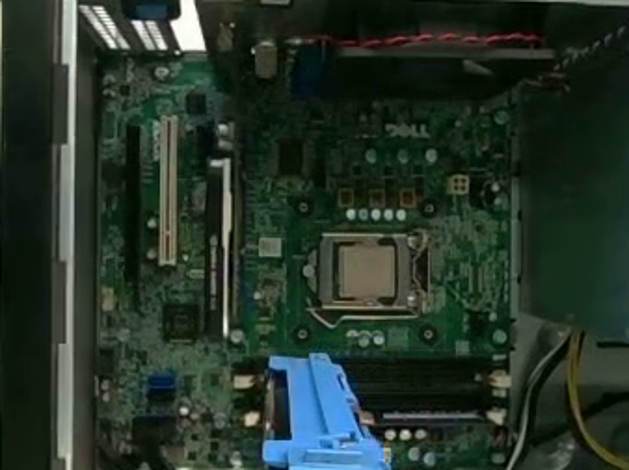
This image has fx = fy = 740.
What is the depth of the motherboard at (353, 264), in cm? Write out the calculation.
Actual span ≈ 24.4 cm
Edge pixels: (99, 261), (510, 267)
Span in the image = √((510 − 99)² + (267 − 261)²) = 411 px
Depth = focal length × actual span / span in the image = 740 × 24.4 / 411 = 43.9 cm
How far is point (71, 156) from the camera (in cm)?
28.2
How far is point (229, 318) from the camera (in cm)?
36.5
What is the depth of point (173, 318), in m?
0.429
